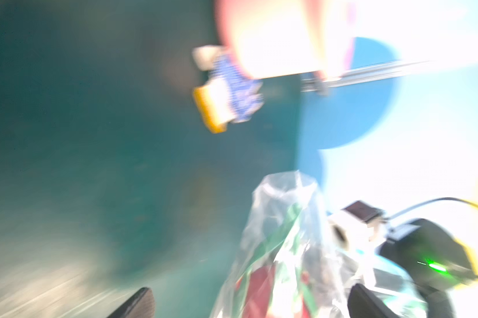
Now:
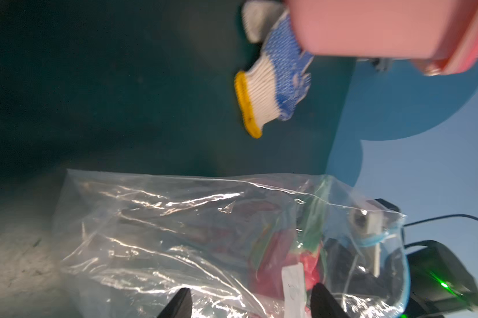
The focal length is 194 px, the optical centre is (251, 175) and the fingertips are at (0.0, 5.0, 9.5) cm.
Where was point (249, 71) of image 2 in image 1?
[202, 86]
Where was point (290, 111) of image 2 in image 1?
[243, 116]
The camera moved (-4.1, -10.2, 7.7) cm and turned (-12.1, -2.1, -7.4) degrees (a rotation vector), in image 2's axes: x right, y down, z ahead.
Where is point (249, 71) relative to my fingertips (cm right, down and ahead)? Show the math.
Match in image 1: (202, 86)
Lens distortion: small, but non-square pixels can throw off triangulation
Depth: about 19.9 cm
Right of the camera: about -0.1 cm
Down from the camera: about -10.1 cm
Offset = (right, down, depth) - fingertips = (-0.1, -10.1, 19.9) - (0.0, 5.0, 9.5) = (-0.1, -15.1, 10.4) cm
Between the fingers? no
